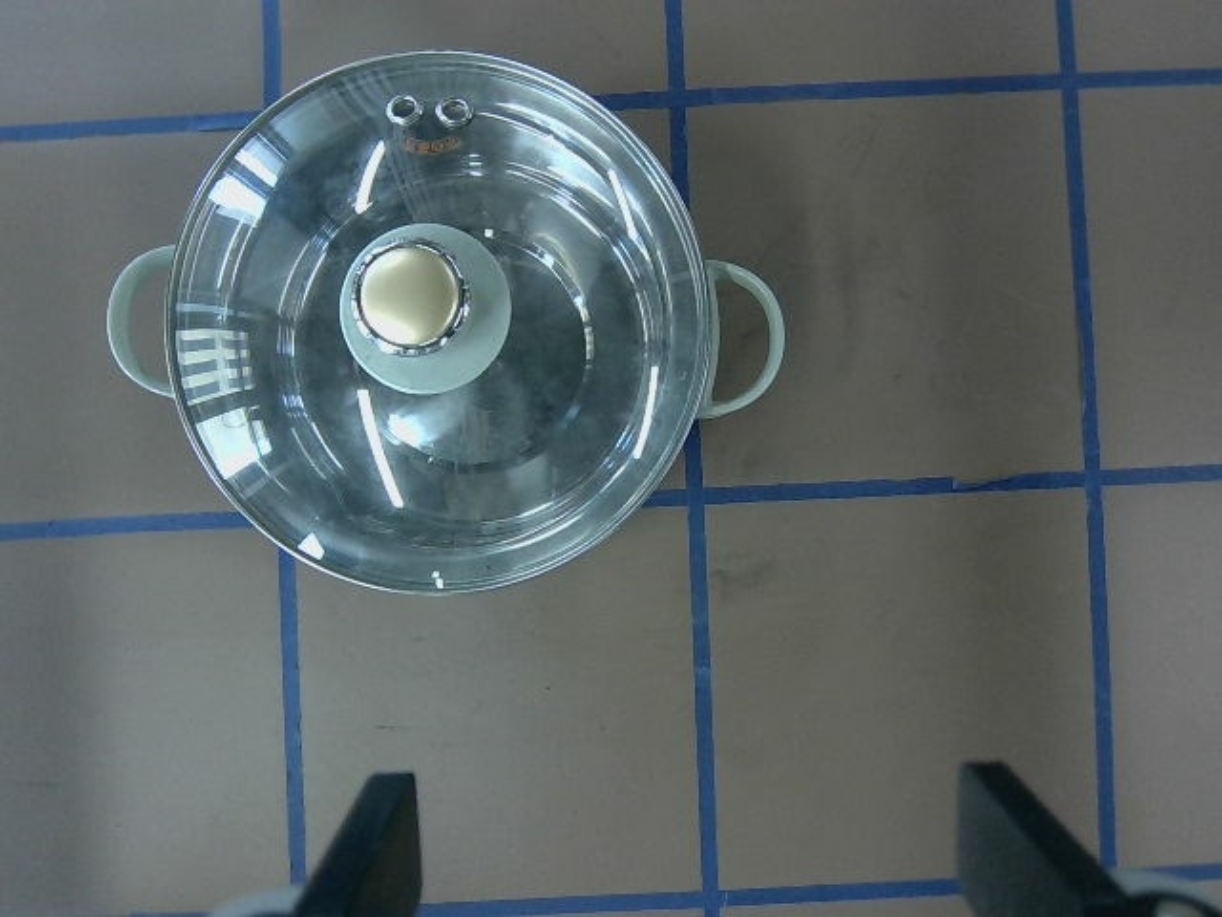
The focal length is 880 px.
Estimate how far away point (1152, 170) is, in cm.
52.8
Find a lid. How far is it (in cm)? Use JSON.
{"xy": [440, 304], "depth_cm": 33.0}
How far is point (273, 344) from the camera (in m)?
0.436
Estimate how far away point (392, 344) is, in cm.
33.3
